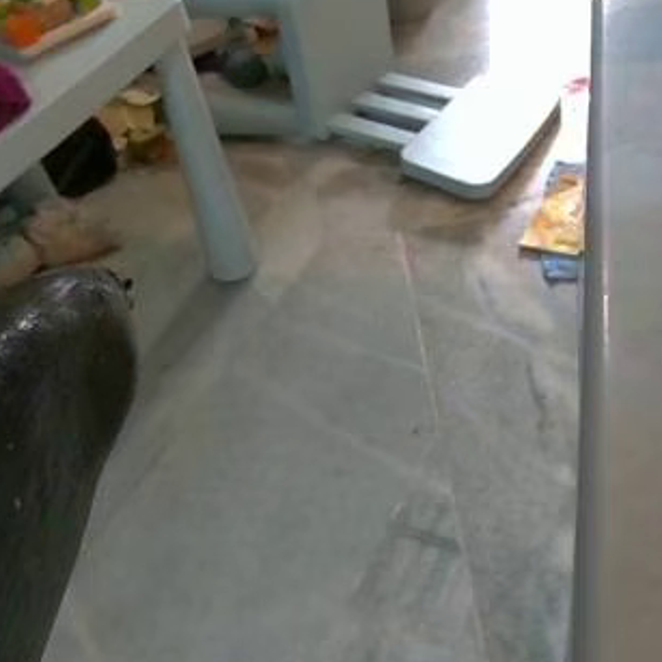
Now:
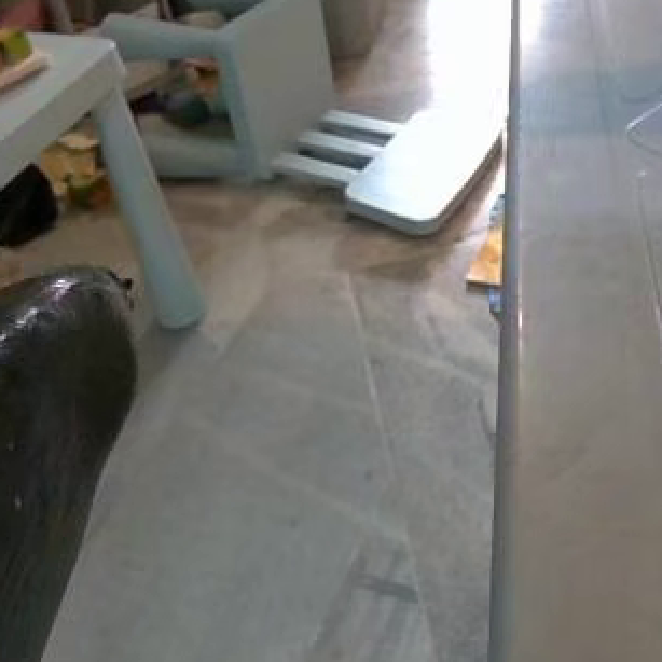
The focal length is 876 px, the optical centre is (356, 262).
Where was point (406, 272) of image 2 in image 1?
[459, 235]
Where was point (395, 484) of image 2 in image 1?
[442, 440]
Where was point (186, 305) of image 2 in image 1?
[240, 259]
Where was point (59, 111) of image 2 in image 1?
[125, 61]
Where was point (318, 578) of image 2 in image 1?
[363, 528]
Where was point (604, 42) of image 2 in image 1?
out of view
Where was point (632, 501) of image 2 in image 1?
out of view
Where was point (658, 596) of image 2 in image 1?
out of view
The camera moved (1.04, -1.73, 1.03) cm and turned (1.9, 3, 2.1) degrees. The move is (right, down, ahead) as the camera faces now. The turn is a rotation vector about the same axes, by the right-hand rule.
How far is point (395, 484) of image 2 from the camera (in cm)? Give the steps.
In image 1: (442, 440)
Lens distortion: small
Corrected for the turn = (442, 440) rotated by (-1.9, -3, -2.1) degrees = (403, 467)
Shift in y = 467 − 484 = -17 px
Pixels from centre = 467 − 262 = 205 px
Depth = (focal length × move down − pixels from centre × move ahead) ÷ shift = (876 × (-1.73) − 205 × 1.03) ÷ (-17) = (-1515.48 − 211.15) ÷ (-17) = -1726.63 ÷ (-17) = 101.6 cm
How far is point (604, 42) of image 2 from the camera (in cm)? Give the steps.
In image 1: out of view, so can't triangulate
Depth ≈ 29.9 cm
